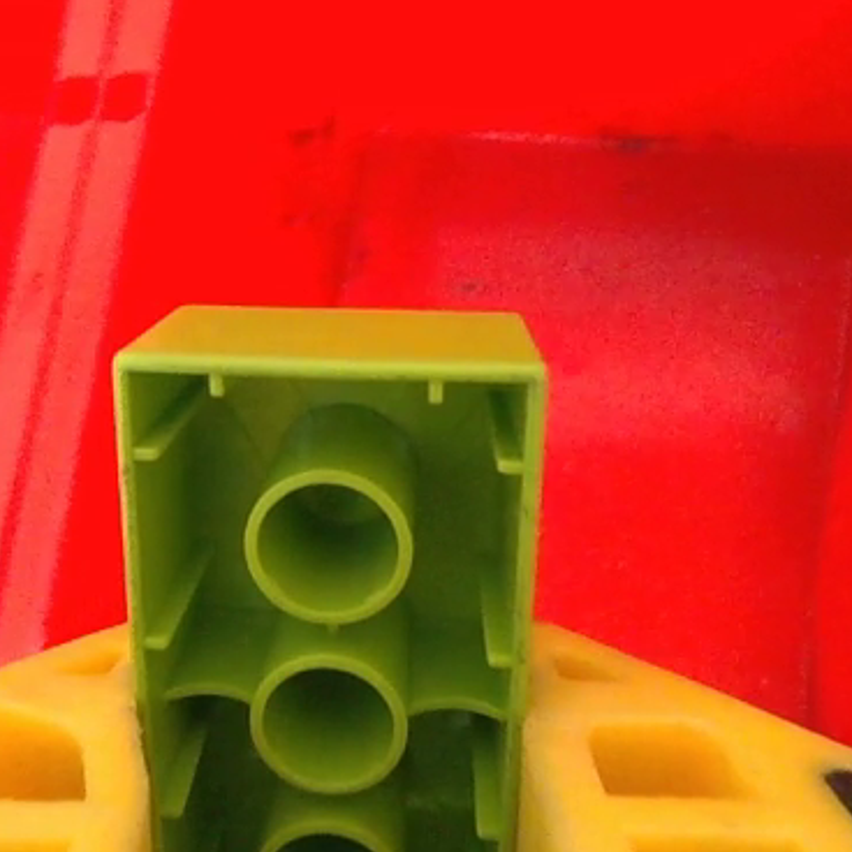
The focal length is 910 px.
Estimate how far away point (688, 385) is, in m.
0.170
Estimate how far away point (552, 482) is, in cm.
17.6
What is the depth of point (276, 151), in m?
0.164
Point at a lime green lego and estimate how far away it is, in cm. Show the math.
Location: (332, 466)
Edges: (130, 600), (531, 600)
Span in the image = 531 - 130 = 401 px
Real span ≈ 3.1 cm
Distance from the camera = focal length · real span / span in the image = 910 · 3.1 / 401 = 7.0 cm
